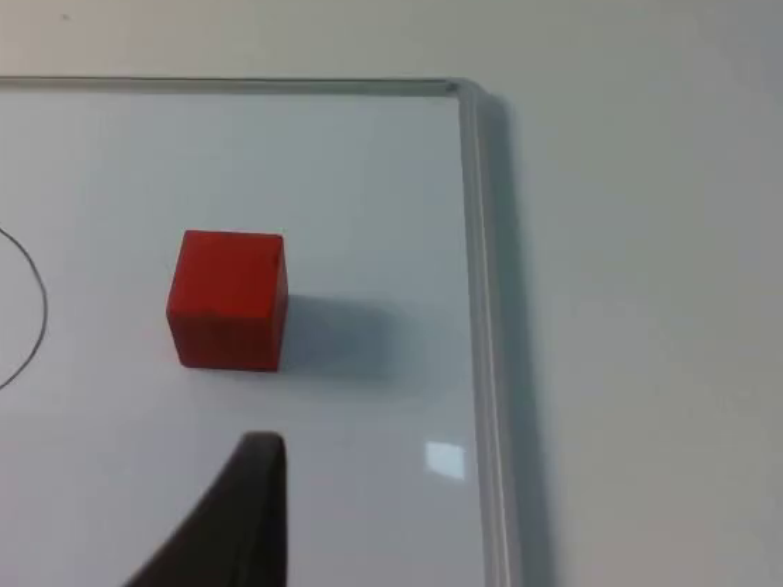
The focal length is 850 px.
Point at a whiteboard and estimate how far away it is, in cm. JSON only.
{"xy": [347, 194], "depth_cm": 51.4}
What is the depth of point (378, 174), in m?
0.523
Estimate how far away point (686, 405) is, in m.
0.419
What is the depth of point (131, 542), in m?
0.087
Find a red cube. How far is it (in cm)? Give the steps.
Pixel: (228, 299)
Edge pixels: (224, 368), (230, 232)
Span in the image = sqrt((230 - 224)**2 + (368 - 232)**2) = 136 px
Physical span ~ 6.9 cm
Depth = focal length * physical span / span in the image = 850 * 6.9 / 136 = 43.1 cm
